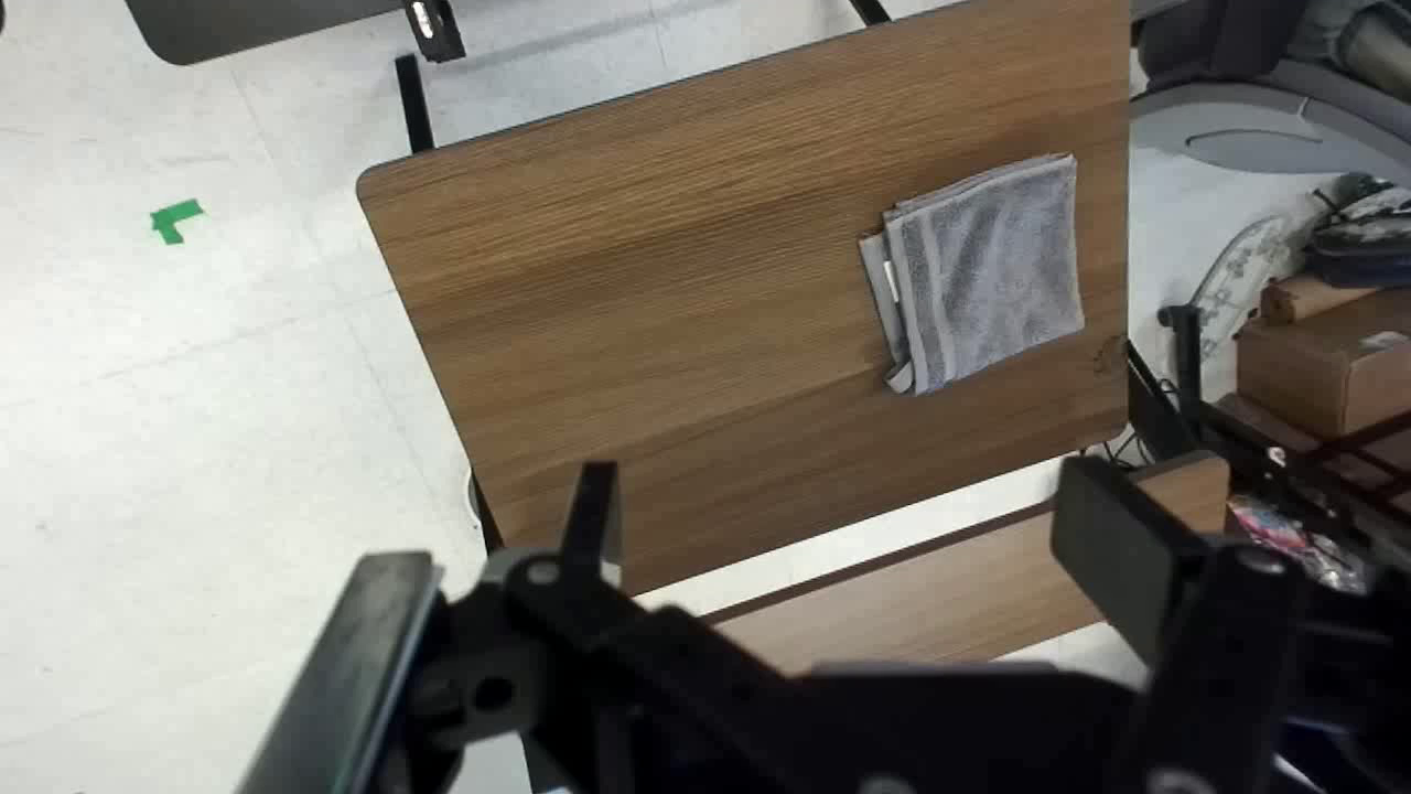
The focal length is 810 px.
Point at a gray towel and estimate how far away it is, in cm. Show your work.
Position in the image: (972, 257)
Endpoints: (879, 310), (1074, 240)
Span in the image = sqrt((1074 - 879)^2 + (310 - 240)^2) = 207 px
Real span ≈ 20.5 cm
Depth = focal length * real span / span in the image = 810 * 20.5 / 207 = 80.2 cm
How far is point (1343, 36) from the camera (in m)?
0.92
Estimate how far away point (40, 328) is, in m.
1.21
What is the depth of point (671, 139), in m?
0.64
